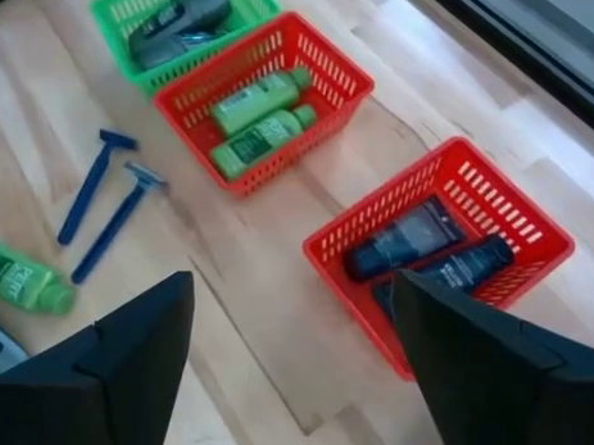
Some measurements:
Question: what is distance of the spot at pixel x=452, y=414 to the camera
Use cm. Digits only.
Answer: 8.3

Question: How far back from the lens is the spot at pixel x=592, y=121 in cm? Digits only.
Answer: 39.2

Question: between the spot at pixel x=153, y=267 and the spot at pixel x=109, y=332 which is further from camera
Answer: spot at pixel x=153, y=267

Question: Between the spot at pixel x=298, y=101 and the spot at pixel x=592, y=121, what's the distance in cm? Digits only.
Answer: 26.3

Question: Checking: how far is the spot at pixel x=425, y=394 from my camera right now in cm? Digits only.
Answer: 9.3

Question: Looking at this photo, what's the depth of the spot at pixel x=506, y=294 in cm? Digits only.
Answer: 29.1

